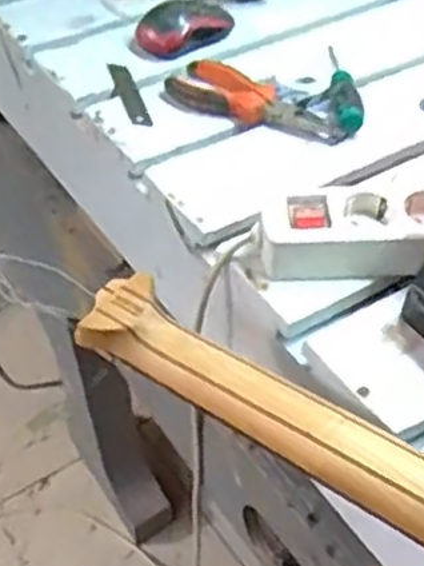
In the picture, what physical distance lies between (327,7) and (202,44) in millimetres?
157

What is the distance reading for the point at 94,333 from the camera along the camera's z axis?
49.7 centimetres

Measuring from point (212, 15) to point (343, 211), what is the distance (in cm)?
30.3

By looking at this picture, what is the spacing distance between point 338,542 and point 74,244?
1.335ft

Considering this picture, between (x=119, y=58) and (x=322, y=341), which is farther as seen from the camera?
(x=119, y=58)

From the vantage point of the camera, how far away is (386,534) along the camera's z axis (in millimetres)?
572

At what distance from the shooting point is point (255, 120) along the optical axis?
0.693 meters

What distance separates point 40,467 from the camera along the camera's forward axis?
1394 millimetres

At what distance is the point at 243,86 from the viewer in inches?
28.21

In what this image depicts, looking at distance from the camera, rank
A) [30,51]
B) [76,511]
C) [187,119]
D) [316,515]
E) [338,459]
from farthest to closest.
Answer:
[76,511]
[30,51]
[187,119]
[316,515]
[338,459]

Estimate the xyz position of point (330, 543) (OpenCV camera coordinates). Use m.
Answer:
(0.085, 0.188, 0.594)

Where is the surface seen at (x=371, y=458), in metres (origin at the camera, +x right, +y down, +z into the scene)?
(0.084, 0.092, 0.432)

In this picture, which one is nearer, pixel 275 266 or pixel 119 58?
pixel 275 266

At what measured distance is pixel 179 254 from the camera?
0.738 metres

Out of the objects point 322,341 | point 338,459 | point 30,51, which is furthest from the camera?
point 30,51

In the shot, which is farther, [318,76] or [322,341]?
[318,76]

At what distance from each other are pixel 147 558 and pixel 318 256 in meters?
0.870

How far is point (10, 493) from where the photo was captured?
1.363 m

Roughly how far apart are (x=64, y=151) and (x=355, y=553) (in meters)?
0.475

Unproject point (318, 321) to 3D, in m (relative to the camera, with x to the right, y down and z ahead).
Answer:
(0.070, 0.025, 0.549)

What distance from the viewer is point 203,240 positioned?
2.003 feet

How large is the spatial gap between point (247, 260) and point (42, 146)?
1.227 ft

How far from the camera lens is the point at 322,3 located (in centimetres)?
84.7
